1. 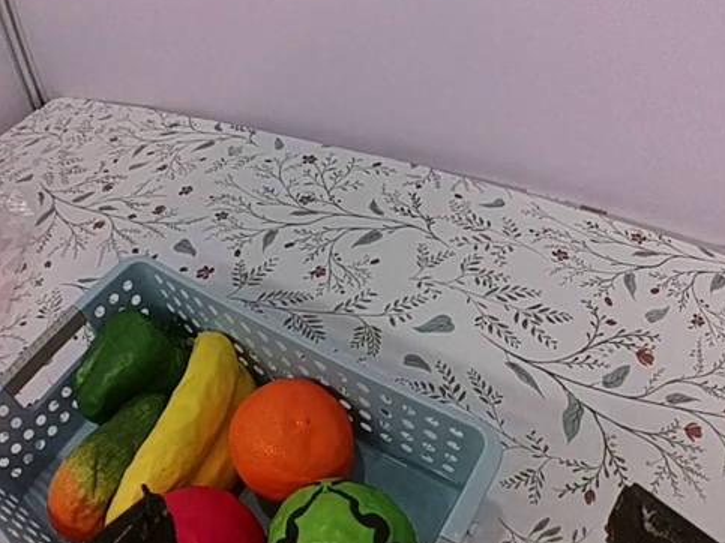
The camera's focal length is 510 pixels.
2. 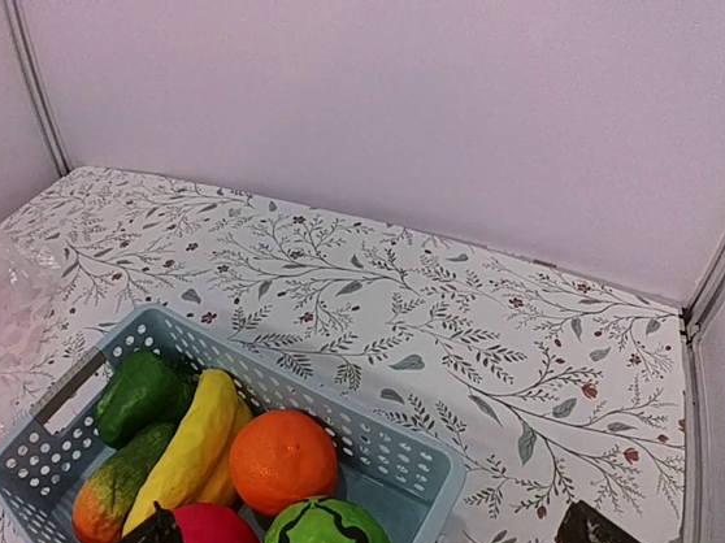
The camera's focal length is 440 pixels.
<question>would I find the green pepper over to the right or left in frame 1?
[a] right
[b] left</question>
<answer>b</answer>
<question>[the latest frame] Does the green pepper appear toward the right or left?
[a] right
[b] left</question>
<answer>b</answer>
